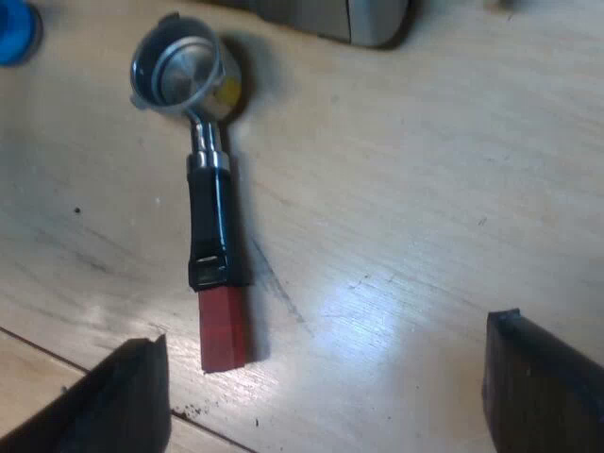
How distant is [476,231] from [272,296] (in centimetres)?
12.2

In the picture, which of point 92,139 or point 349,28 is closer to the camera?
point 349,28

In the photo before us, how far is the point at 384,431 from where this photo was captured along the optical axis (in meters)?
0.314

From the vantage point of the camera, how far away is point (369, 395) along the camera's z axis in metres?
0.319

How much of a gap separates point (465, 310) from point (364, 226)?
0.073 metres

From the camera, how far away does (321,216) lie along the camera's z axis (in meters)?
0.339

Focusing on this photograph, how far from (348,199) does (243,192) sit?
0.219 ft

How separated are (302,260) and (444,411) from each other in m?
0.114

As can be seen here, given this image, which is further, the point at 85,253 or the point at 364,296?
the point at 85,253

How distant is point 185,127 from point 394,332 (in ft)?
0.603

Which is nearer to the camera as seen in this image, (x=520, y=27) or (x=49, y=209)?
(x=520, y=27)

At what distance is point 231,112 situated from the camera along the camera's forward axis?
364 mm

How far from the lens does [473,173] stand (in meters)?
0.320

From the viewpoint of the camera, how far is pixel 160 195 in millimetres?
370

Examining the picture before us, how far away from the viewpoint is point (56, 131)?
1.303 feet

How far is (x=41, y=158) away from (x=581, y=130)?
0.339 m

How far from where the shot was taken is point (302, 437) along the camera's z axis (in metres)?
0.325

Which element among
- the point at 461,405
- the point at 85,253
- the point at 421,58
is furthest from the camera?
the point at 85,253

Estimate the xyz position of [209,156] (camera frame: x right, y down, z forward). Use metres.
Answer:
(-0.060, -0.048, 0.341)

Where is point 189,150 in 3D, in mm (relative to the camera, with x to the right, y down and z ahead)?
(-77, -55, 368)

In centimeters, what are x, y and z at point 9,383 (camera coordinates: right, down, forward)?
(-19.6, 9.6, 38.0)

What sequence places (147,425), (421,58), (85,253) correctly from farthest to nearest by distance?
1. (85,253)
2. (421,58)
3. (147,425)

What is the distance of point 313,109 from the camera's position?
350 millimetres
